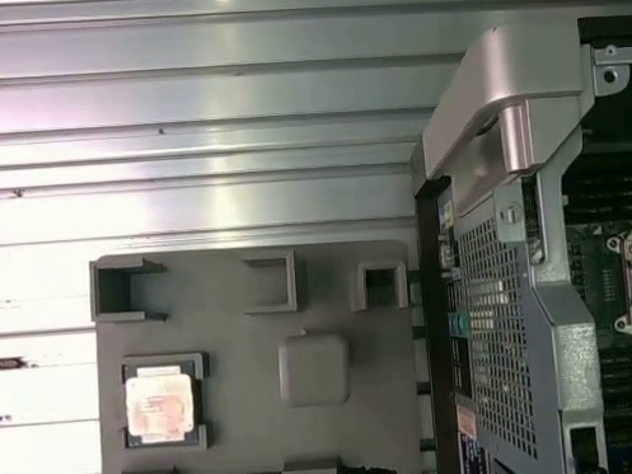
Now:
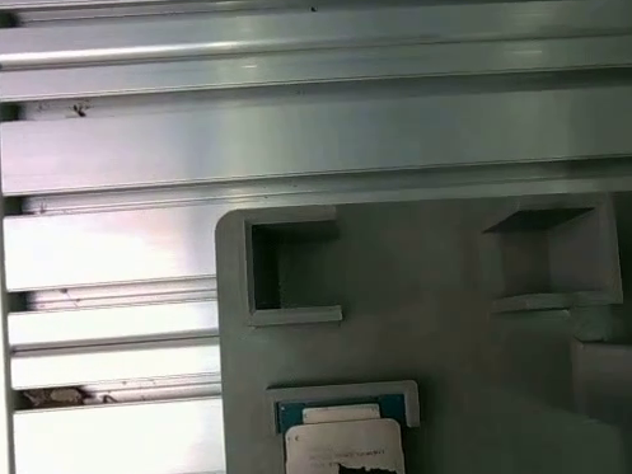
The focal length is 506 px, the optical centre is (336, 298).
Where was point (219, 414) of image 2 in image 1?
[95, 372]
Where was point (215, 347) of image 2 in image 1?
[94, 334]
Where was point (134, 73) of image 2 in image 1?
[49, 173]
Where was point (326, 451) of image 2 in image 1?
[148, 393]
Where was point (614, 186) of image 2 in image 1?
[337, 237]
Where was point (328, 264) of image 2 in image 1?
[159, 286]
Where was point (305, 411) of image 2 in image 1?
[139, 370]
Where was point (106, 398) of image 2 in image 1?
[33, 365]
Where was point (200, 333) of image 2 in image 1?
[86, 326]
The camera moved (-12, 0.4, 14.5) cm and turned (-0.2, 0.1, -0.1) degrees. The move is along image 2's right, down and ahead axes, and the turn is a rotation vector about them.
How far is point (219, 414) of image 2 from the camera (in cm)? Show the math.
Match in image 1: (95, 372)
Lens distortion: small
Corrected for the turn = (95, 372) rotated by (0.2, -0.1, 0.1) degrees = (94, 370)
Disparity in x = 94 - 219 = -125 px
Pixels from centre = 94 - 336 = -242 px
Depth = (focal length · move right - pixels from centre · move ahead) / disparity = (506 · (-12) - (-242) · 14.5) / (-125) = (-6072 - (-3509)) / (-125) = -2563 / (-125) = 20.5 cm
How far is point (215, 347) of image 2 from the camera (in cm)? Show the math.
Match in image 1: (94, 334)
Lens distortion: small
Corrected for the turn = (94, 334) rotated by (0.2, -0.1, 0.1) degrees = (93, 332)
Disparity in x = 93 - 215 = -122 px
Pixels from centre = 93 - 336 = -243 px
Depth = (focal length · move right - pixels from centre · move ahead) / disparity = (506 · (-12) - (-243) · 14.5) / (-122) = (-6072 - (-3523.5)) / (-122) = -2548.5 / (-122) = 20.9 cm
